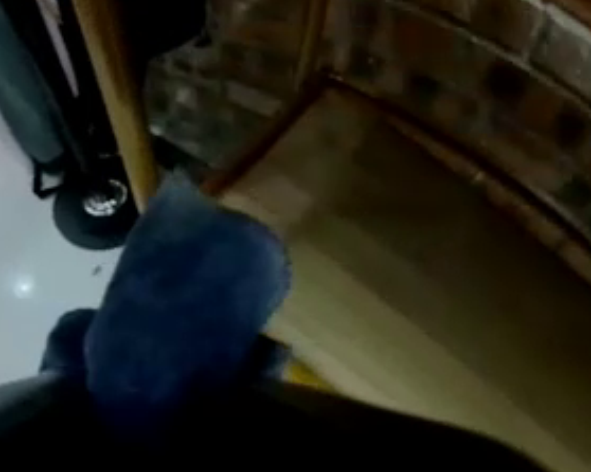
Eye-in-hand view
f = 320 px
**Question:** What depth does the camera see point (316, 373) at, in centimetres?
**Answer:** 21.2 centimetres from the camera.

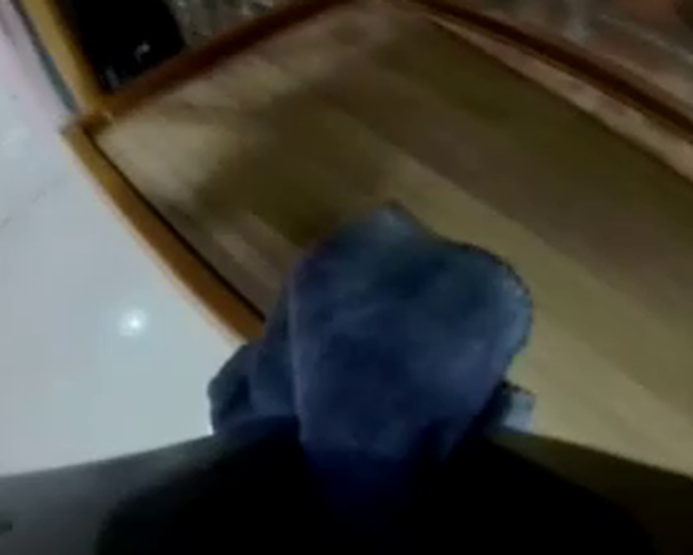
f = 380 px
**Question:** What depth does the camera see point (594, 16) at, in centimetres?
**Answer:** 22.5 centimetres from the camera.

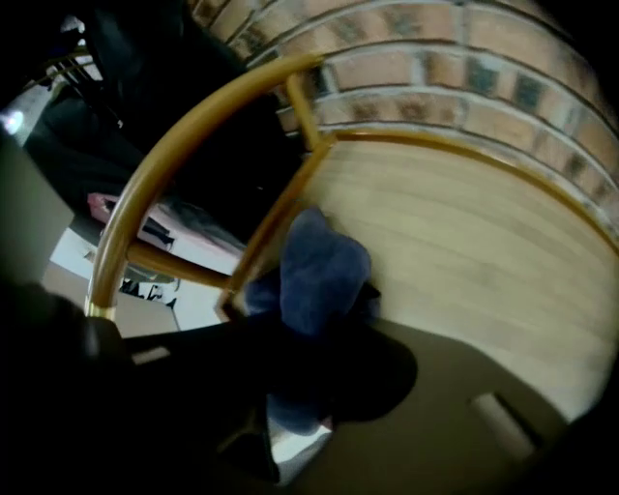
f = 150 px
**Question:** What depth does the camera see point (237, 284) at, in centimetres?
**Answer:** 14.9 centimetres from the camera.

